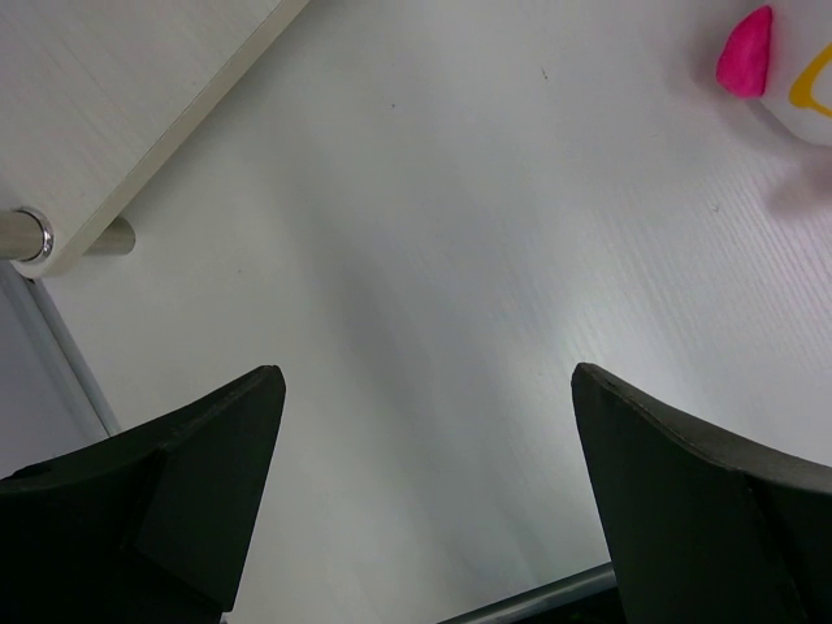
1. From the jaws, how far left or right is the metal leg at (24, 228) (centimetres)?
20.4 cm left
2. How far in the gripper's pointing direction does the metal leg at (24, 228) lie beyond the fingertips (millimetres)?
approx. 113 mm
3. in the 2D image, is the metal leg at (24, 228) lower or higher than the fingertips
higher
